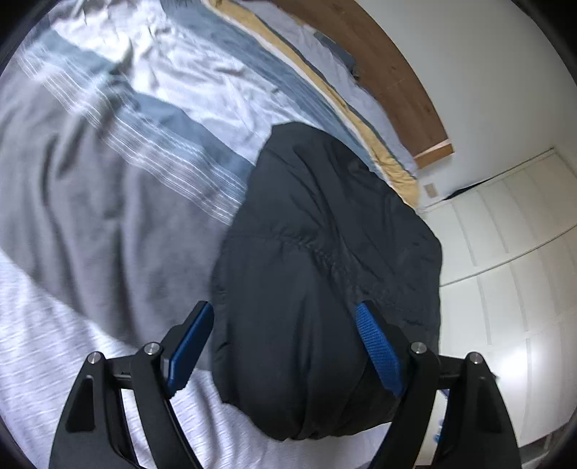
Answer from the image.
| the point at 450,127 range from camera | 110.4cm |
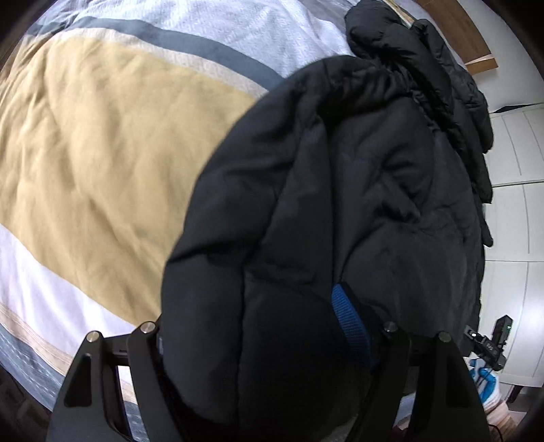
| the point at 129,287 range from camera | 9.4cm |
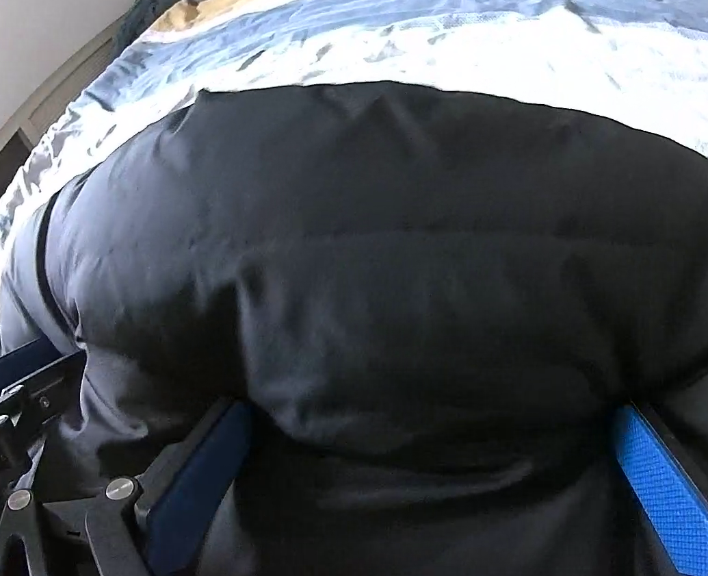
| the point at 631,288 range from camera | 7.7cm |
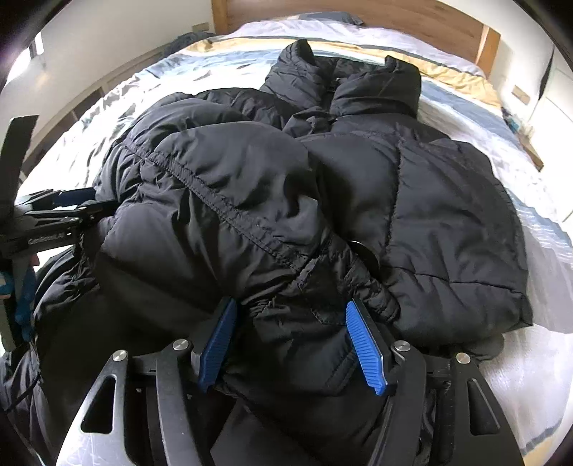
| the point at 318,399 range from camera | 9.5cm |
